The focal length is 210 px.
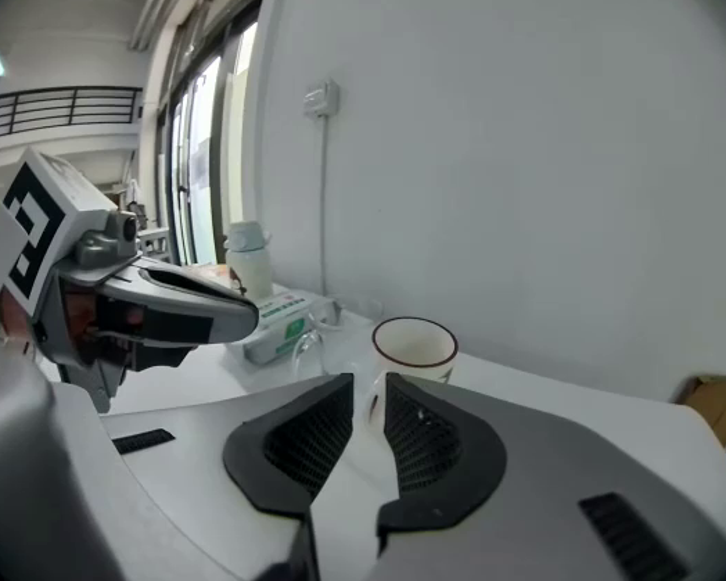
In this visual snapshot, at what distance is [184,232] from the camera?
182.1 cm

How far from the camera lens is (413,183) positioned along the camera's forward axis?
387 millimetres

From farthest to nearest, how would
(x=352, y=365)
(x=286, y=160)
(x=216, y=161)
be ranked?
1. (x=216, y=161)
2. (x=286, y=160)
3. (x=352, y=365)

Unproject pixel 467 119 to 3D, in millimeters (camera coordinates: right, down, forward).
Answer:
(196, -313, 293)

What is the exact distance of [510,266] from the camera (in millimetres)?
343

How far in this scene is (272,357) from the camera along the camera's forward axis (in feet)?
0.880

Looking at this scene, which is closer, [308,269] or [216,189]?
[308,269]

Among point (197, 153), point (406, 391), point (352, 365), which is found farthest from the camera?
point (197, 153)

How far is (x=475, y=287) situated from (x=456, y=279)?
1.67 inches

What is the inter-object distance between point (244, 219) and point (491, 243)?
761mm

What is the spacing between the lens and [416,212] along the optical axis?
40.4 cm

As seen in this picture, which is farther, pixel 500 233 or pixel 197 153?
pixel 197 153

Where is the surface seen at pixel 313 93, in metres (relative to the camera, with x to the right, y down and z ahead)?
(-0.126, -0.492, 0.393)

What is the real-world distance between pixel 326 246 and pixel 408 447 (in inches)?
20.28

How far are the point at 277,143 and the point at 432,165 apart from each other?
483mm

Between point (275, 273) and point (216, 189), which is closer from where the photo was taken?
point (275, 273)

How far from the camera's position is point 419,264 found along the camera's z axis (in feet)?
1.429

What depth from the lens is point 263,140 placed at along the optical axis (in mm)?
554

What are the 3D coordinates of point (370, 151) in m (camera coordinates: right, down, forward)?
(0.017, -0.307, 0.408)

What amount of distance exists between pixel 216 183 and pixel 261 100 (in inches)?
42.93

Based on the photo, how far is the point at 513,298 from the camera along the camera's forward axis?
0.357m

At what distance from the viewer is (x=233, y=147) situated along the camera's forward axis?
114.8 cm

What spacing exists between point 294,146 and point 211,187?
1.261 meters
